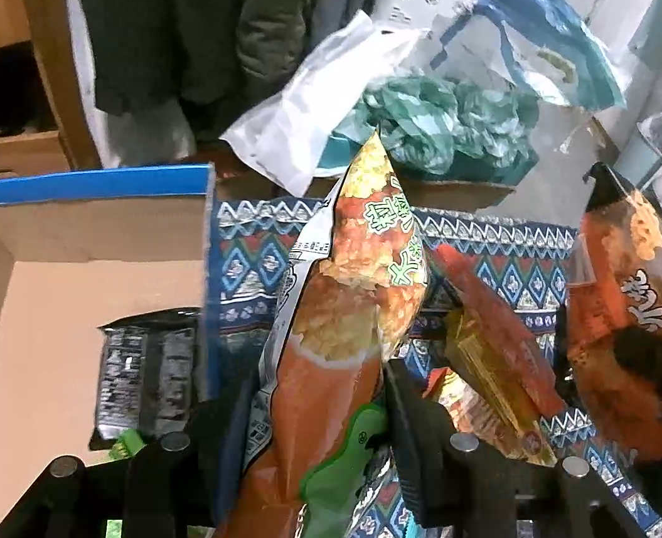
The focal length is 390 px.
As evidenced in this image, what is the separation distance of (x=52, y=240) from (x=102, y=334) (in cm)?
9.4

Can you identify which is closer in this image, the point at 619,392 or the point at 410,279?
the point at 410,279

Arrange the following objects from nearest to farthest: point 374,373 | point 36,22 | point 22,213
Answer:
point 374,373
point 22,213
point 36,22

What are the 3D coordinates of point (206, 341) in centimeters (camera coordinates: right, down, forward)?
(-5.9, 3.5, 17.5)

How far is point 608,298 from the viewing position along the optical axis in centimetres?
13.5

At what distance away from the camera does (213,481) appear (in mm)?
65

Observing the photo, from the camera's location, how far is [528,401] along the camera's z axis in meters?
0.24

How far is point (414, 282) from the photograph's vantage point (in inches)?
4.52

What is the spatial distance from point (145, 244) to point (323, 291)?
23.8 centimetres

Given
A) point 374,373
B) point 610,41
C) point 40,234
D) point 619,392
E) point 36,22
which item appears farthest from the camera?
point 610,41

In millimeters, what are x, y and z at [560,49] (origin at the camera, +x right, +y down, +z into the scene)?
(284, -267, 355)

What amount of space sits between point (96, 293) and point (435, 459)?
1.023ft

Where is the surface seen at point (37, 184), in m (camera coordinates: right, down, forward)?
(-0.207, -0.060, 0.210)

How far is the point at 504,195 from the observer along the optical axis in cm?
58.6

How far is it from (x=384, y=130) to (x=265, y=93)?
0.530 feet

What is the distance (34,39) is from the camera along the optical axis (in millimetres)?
390

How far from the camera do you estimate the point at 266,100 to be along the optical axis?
0.46m

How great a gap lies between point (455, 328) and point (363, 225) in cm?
20.1

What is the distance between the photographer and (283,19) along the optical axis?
14.83 inches

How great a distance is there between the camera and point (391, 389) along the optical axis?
100 mm

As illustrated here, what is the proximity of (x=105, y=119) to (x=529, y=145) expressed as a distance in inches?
26.10

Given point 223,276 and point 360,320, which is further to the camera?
point 223,276

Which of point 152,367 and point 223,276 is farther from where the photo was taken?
point 223,276
